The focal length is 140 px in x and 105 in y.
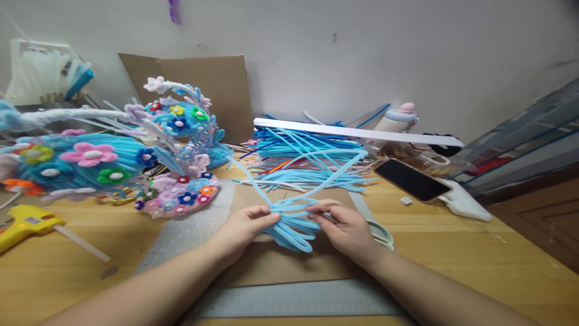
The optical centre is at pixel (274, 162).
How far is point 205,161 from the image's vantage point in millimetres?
328

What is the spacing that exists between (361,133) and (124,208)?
0.684 m

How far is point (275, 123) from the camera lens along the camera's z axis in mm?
467

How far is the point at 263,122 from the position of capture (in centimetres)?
45.6

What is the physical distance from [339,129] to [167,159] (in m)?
0.498

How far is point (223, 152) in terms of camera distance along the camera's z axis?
1.477 feet

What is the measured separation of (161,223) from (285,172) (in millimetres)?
310

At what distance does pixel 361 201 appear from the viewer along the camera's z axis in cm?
36.6

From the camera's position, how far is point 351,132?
1.518ft

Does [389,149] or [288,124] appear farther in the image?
[389,149]

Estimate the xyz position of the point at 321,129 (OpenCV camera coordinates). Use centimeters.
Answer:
(15.3, -14.4, 46.8)

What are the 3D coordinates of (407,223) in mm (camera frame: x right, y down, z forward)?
(305, 186, 330)

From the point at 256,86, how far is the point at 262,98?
0.148 feet

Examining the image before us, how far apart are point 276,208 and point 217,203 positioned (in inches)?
6.37

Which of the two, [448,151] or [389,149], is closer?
[448,151]

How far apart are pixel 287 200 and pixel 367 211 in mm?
231

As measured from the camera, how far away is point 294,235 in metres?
0.232

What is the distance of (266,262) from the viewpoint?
247 mm

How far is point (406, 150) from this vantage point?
507mm

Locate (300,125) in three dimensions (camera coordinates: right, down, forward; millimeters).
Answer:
(86, -164, 478)
